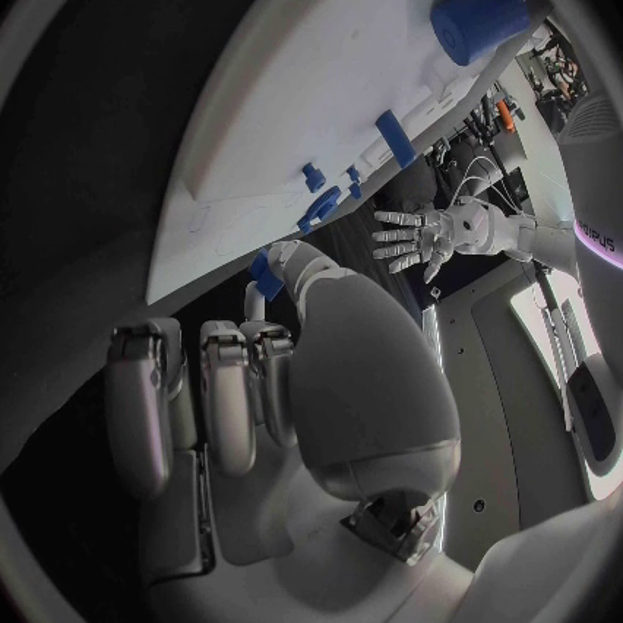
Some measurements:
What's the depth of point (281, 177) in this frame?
Estimated at 109 millimeters.
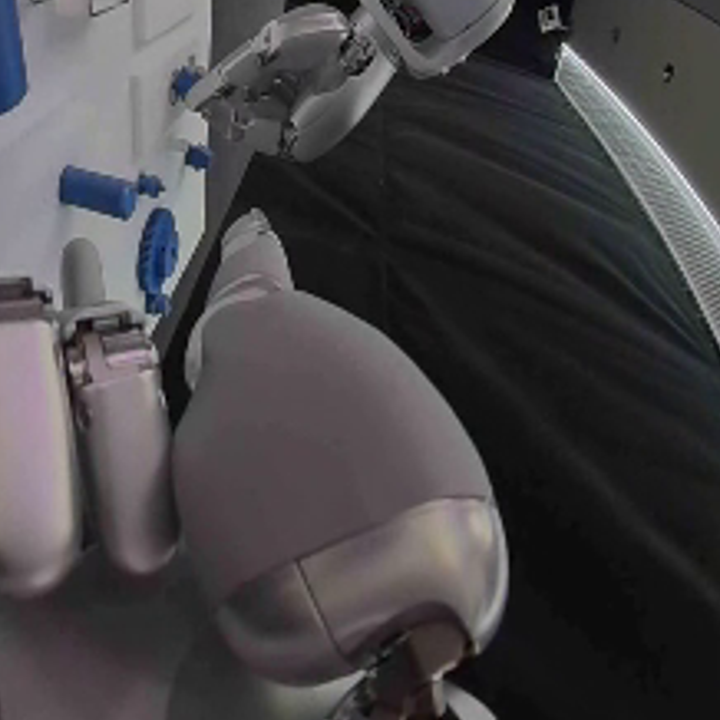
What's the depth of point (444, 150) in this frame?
Estimated at 1695 millimeters.
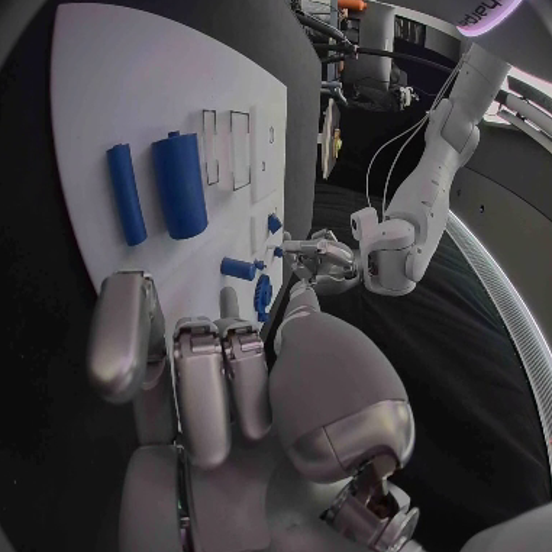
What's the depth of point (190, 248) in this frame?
Estimated at 168 millimeters.
